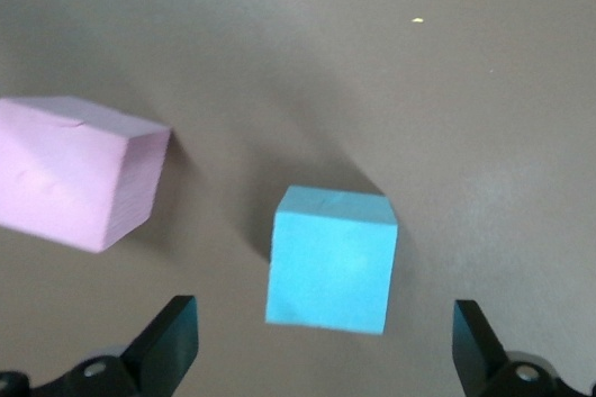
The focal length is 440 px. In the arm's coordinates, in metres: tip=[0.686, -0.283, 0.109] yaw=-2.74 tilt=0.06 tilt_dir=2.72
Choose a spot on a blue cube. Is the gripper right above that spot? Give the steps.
Blue cube: pixel (333, 236)
Where the gripper would land: (328, 268)
Error right in the picture ~ 0.003 m
Error up in the picture ~ 0.016 m
Picture right, in the arm's axes = (cos(yaw), sin(yaw)) = (cos(-2.74), sin(-2.74)) = (-0.920, -0.391)
Picture up, in the arm's axes = (-sin(yaw), cos(yaw)) = (0.391, -0.920)
Move = error right * picture right + error up * picture up = 0.003 * (-0.920, -0.391) + 0.016 * (0.391, -0.920) = (0.003, -0.016) m
New position = tip + move = (0.686, -0.283) + (0.003, -0.016) = (0.689, -0.299) m
Length of the move = sqrt(0.003**2 + (-0.016)**2) = 0.016 m
Lined up (within 0.02 m)? 0.016 < 0.02, so yes
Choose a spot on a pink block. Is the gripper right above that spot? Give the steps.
Pink block: pixel (75, 169)
Where the gripper would land: (328, 268)
Error right in the picture ~ -0.120 m
Error up in the picture ~ 0.053 m
Picture right, in the arm's axes = (cos(yaw), sin(yaw)) = (cos(-2.74), sin(-2.74)) = (-0.920, -0.391)
Picture up, in the arm's axes = (-sin(yaw), cos(yaw)) = (0.391, -0.920)
Move = error right * picture right + error up * picture up = -0.120 * (-0.920, -0.391) + 0.053 * (0.391, -0.920) = (0.131, -0.002) m
New position = tip + move = (0.686, -0.283) + (0.131, -0.002) = (0.817, -0.285) m
Length of the move = sqrt(0.131**2 + (-0.002)**2) = 0.131 m
Lined up (within 0.02 m)? 0.131 >= 0.02, so no
